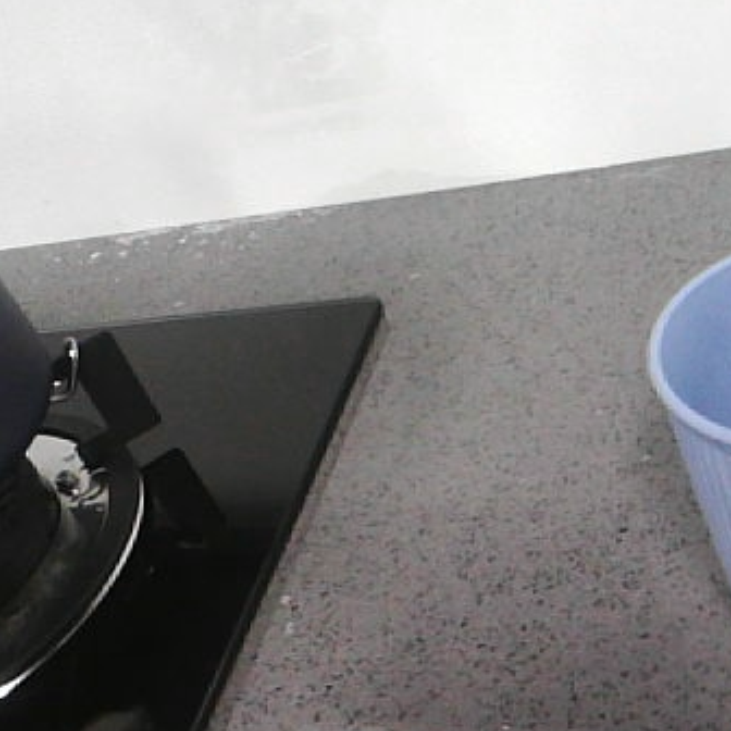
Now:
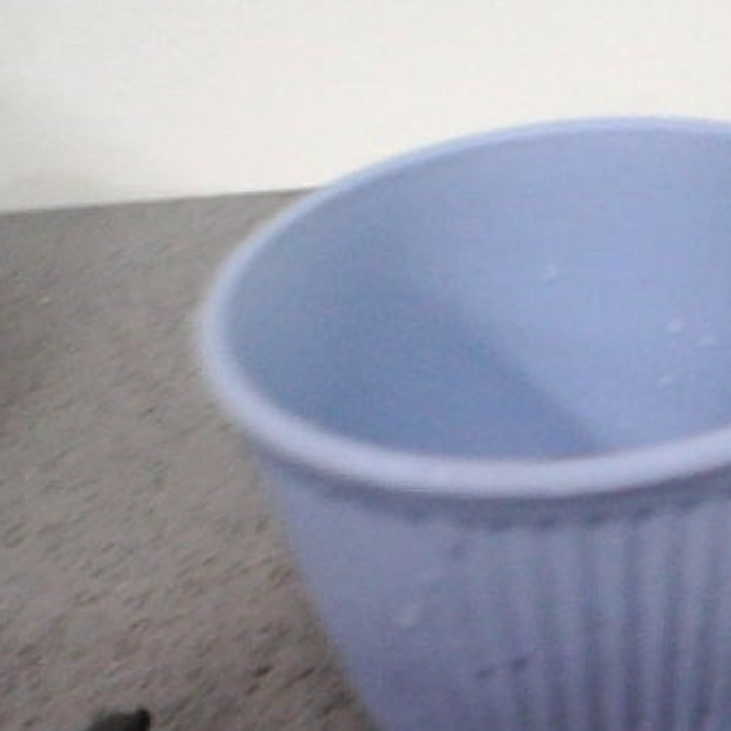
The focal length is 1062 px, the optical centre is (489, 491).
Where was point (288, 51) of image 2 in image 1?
[576, 68]
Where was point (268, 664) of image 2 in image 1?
[626, 526]
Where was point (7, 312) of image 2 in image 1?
[390, 286]
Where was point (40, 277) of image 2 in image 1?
[405, 256]
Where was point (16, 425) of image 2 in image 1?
[422, 372]
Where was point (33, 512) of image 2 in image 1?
[453, 433]
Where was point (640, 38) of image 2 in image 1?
out of view
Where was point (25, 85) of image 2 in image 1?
[381, 109]
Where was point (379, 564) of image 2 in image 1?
out of view
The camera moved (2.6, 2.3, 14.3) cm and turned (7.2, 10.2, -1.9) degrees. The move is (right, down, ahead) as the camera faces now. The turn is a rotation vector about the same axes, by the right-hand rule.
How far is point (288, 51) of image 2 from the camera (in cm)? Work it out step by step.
In image 1: (576, 68)
Lens distortion: small
With the camera's turn undone = (576, 68) rotated by (-7.2, -10.2, 1.9) degrees = (398, 216)
Disparity in y = 216 - 51 = 165 px
Pixels from centre = 216 - 491 = -275 px
Depth = (focal length * move down - pixels from centre * move ahead) / disparity = (1062 * 2.3 - (-275) * 14.3) / 165 = (2442.6 - (-3932.5)) / 165 = 6375.1 / 165 = 38.6 cm
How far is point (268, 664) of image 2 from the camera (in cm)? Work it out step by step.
In image 1: (626, 526)
Lens distortion: small
With the camera's turn undone = (626, 526) rotated by (-7.2, -10.2, 1.9) degrees = (433, 662)
Disparity in x = 433 - 268 = 165 px
Pixels from centre = 433 - 489 = -56 px
Depth = (focal length * move right - pixels from centre * move ahead) / disparity = (1062 * 2.6 - (-56) * 14.3) / 165 = (2761.2 - (-800.8)) / 165 = 3562 / 165 = 21.6 cm
